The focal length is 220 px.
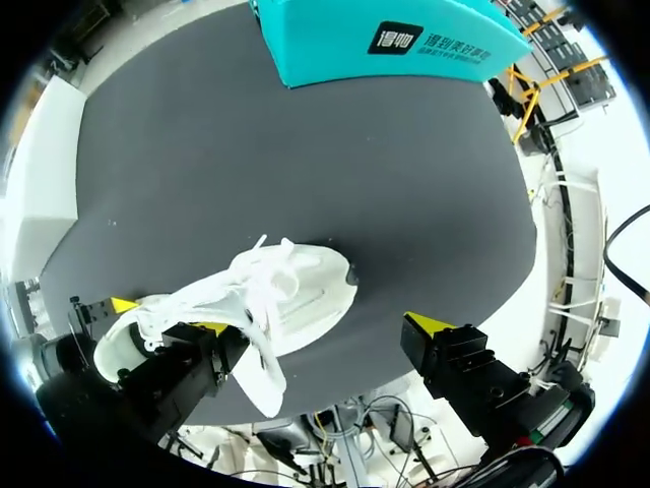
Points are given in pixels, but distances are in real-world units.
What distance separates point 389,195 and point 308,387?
0.262 metres

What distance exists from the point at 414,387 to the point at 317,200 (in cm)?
103.3

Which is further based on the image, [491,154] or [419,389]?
[419,389]

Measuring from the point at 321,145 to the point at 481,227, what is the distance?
0.830 ft

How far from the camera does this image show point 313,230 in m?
0.226

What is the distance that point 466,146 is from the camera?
0.819ft

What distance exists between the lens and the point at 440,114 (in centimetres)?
24.3

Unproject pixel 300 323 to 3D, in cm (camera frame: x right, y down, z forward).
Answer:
(-2.1, 7.1, 16.9)

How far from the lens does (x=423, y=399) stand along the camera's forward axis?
82.8cm

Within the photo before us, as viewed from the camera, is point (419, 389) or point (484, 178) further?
point (419, 389)

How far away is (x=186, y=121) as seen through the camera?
0.200 m

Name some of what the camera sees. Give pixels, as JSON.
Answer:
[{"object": "loose tongue", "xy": [265, 366]}]

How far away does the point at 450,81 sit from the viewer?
245 millimetres

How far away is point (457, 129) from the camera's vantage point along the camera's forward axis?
24.7cm

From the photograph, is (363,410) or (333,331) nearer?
(333,331)

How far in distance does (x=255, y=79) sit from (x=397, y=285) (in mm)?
312

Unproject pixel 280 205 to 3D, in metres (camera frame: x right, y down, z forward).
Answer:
(-0.047, -0.035, 0.221)

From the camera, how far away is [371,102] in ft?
0.751
